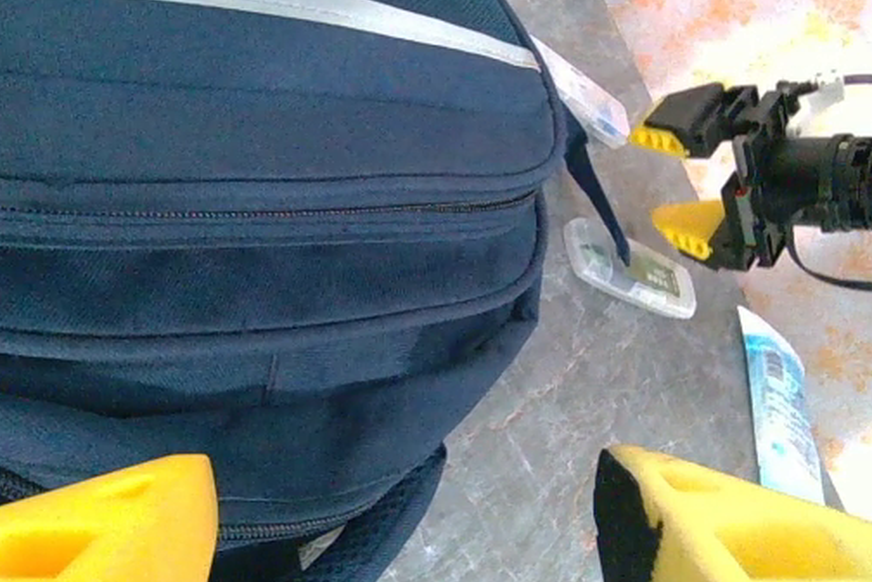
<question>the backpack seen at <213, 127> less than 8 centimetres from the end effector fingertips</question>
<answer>nope</answer>
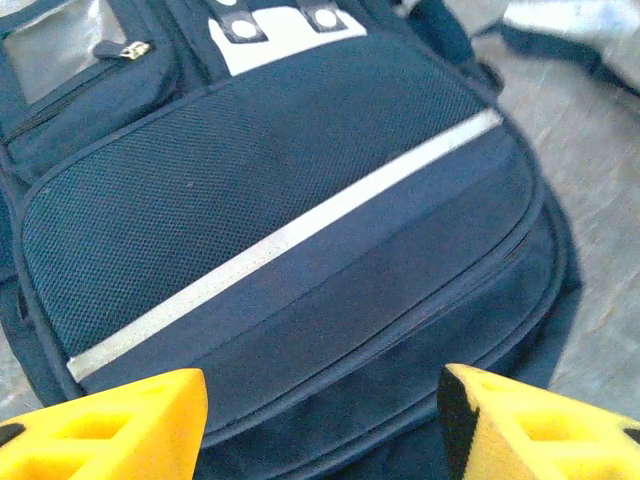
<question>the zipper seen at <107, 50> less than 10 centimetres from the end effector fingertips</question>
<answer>nope</answer>
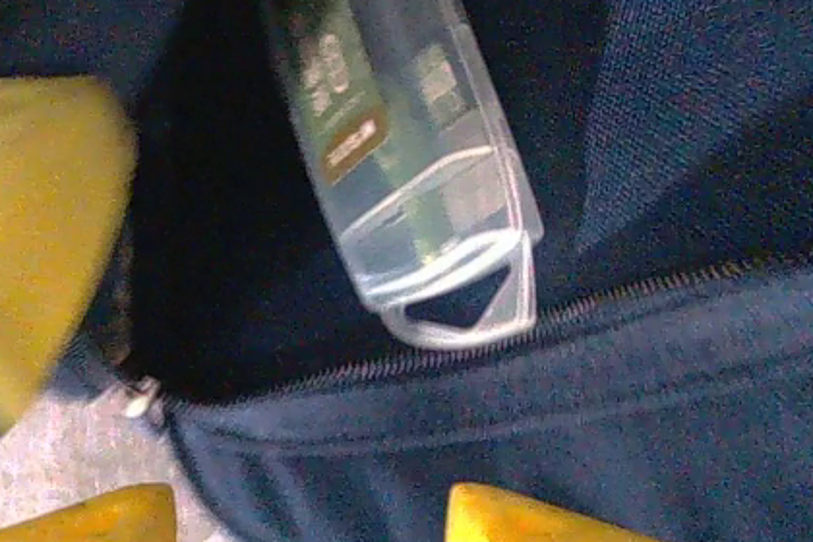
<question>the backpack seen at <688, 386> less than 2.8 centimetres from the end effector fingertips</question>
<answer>nope</answer>
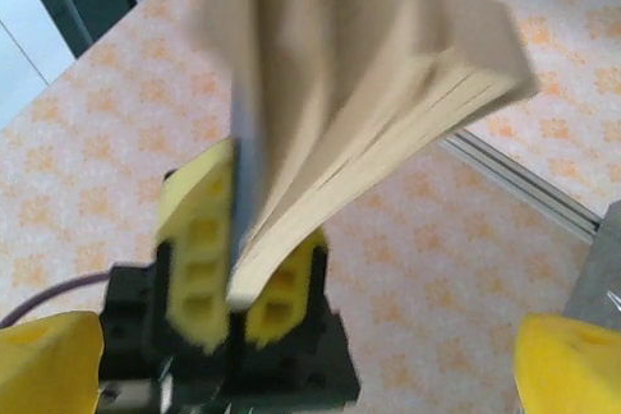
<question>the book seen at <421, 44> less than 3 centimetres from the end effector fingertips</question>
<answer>nope</answer>
